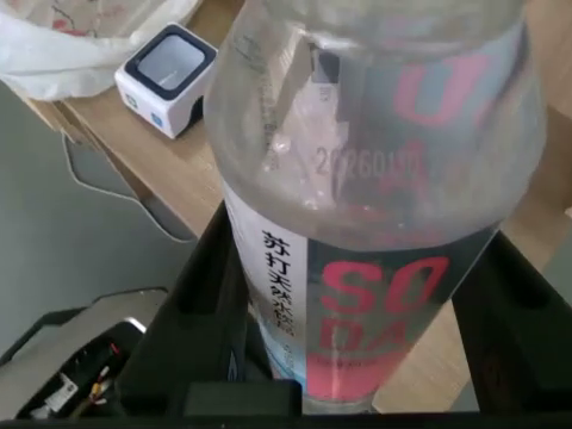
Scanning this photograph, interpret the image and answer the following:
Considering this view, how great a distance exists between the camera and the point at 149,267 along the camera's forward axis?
1.19m

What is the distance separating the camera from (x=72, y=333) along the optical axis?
0.92m

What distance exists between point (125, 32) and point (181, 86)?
19.7 cm

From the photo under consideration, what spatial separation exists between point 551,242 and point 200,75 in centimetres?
47.0

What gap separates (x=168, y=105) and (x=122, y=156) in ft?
0.31

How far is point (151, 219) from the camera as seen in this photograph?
49.47 inches

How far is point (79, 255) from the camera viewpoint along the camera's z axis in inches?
47.76

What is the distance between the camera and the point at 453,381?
0.40 meters

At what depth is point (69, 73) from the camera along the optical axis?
1.687ft

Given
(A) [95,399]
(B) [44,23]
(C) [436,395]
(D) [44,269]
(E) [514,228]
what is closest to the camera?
(C) [436,395]

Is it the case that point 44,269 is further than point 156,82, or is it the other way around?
point 44,269

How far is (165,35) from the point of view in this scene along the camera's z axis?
1.610ft

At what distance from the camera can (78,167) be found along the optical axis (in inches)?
52.60

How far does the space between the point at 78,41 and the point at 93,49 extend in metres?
0.02

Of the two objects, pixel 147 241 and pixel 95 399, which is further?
pixel 147 241

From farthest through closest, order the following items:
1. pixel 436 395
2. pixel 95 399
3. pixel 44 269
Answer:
pixel 44 269, pixel 95 399, pixel 436 395

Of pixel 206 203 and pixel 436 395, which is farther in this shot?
pixel 206 203

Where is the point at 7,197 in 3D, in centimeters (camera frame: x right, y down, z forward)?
(-90.2, -5.7, 130.7)

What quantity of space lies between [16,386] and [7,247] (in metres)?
0.53

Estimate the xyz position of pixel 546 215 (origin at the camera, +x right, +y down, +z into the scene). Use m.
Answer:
(0.328, 0.001, 0.467)

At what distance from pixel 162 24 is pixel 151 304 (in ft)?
2.10

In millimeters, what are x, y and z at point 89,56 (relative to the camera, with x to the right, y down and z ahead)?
(-248, -201, 505)

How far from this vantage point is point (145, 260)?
1.20 meters
